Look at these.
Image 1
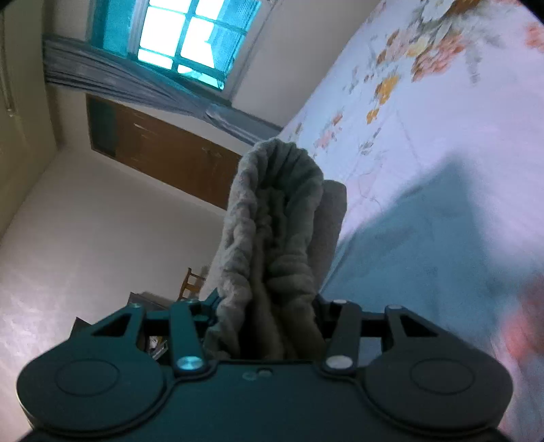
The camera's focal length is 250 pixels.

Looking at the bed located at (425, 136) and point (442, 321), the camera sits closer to point (442, 321).
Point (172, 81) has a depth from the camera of 1.48 meters.
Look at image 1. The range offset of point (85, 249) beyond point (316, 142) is 1.26 meters.
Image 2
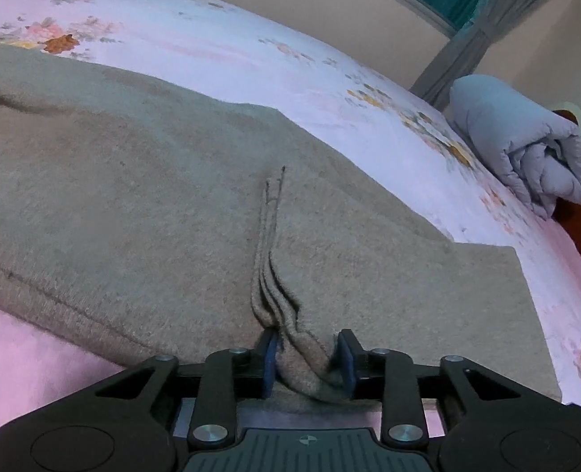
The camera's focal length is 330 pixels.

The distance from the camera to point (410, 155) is 0.49 meters.
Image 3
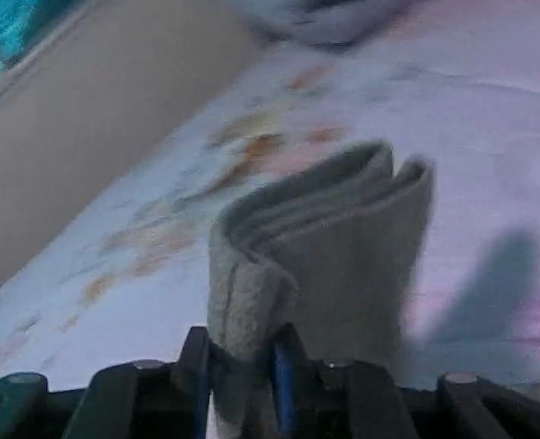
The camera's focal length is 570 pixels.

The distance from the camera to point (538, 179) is 0.32 meters.
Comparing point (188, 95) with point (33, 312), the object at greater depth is point (188, 95).
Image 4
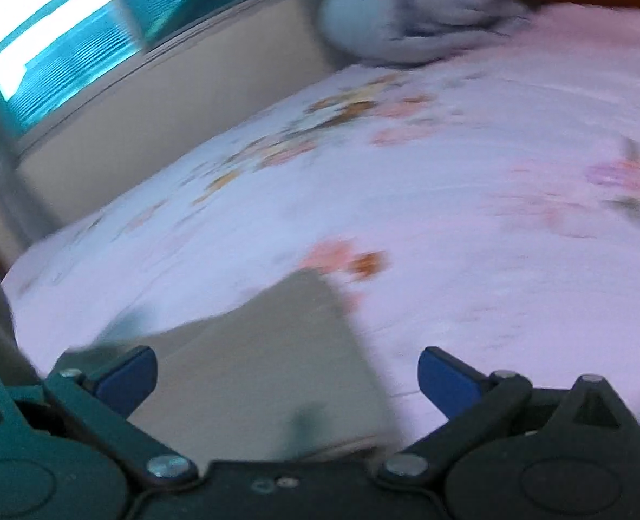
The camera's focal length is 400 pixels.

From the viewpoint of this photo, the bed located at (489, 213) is 0.31 meters away.
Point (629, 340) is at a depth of 0.17 meters.
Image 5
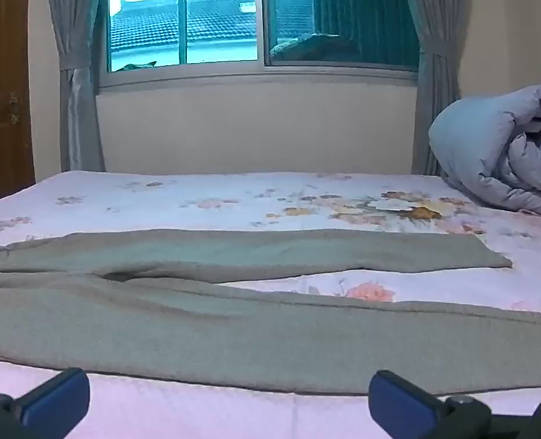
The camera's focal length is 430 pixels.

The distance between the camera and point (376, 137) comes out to 1.91 meters.
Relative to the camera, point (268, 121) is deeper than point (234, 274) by 1.37 meters.
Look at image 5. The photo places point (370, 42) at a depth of 1.90 meters.
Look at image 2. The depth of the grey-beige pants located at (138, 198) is 0.15 meters.
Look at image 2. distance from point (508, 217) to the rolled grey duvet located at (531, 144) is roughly 0.38 meters
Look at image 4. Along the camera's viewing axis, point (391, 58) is 0.87 meters out.
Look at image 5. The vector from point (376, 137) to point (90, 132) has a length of 1.32 meters.
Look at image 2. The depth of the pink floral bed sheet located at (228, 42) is 0.50 meters.
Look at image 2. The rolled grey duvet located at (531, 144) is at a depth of 0.77 meters.
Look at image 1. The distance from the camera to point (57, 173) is 1.99 meters.
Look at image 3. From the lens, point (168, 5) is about 1.67 meters away.
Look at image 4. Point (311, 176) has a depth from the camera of 0.54 meters.
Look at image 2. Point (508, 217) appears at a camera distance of 0.60 meters.
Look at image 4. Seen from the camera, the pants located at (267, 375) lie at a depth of 0.27 meters.
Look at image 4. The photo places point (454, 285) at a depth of 0.26 meters.
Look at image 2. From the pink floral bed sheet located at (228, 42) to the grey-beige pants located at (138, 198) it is 0.47 meters.
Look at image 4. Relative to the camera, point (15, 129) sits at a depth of 1.47 meters.
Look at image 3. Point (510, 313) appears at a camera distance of 0.26 meters.
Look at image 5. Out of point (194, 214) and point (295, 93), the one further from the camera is point (295, 93).
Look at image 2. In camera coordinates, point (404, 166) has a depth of 0.43 meters.
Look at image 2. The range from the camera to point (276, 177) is 0.21 meters.
